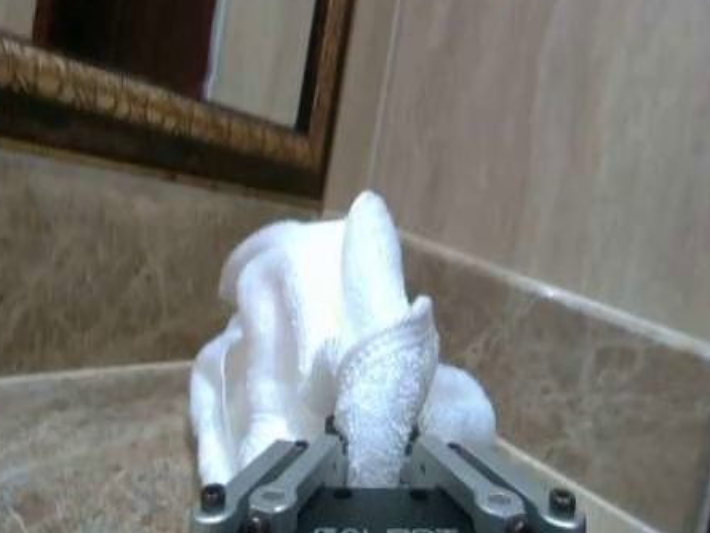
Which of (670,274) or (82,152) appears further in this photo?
(670,274)

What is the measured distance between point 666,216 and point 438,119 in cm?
22.3

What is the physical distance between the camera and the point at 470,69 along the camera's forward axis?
0.527 metres

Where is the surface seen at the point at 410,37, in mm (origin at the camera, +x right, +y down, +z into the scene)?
(61, -190, 573)

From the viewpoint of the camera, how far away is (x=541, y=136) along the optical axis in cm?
48.1

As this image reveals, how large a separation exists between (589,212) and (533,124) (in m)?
0.081

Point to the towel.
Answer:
(320, 332)

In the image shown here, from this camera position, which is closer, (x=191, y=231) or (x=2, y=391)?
(x=2, y=391)

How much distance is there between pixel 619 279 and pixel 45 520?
41.7cm

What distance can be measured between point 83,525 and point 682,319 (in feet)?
1.361

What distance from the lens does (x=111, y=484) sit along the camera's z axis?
0.261 meters

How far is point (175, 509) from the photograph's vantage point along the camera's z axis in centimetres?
25.9

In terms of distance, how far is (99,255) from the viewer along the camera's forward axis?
34.4 centimetres

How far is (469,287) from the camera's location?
498 mm

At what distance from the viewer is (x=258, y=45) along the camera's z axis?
70.0 cm

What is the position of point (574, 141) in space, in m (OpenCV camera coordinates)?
(0.194, -0.083, 0.462)

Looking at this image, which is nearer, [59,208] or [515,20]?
[59,208]

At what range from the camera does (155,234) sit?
37.4cm
